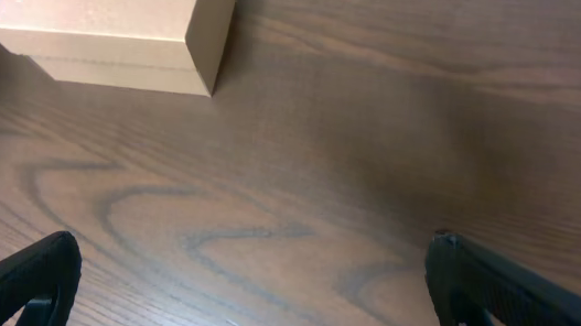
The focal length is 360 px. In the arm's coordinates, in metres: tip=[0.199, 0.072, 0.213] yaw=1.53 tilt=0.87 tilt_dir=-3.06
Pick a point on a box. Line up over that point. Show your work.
Box: at (114, 8)
Going straight down, the gripper lands at: (286, 283)
Offset right in the picture ≈ -0.135 m
Offset up in the picture ≈ 0.213 m
Picture right, in the arm's axes = (cos(yaw), sin(yaw)) = (cos(1.53), sin(1.53)) = (0.041, 0.999)
Picture up, in the arm's axes = (-sin(yaw), cos(yaw)) = (-0.999, 0.041)
Move = offset right × picture right + offset up × picture up = -0.135 × (0.041, 0.999) + 0.213 × (-0.999, 0.041) = (-0.218, -0.126) m
New position = tip + move = (0.199, 0.072) + (-0.218, -0.126) = (-0.019, -0.054) m
Distance to move = √((-0.218)² + (-0.126)²) = 0.252 m
Already lined up (within 0.02 m)? 0.252 ≥ 0.02, so no
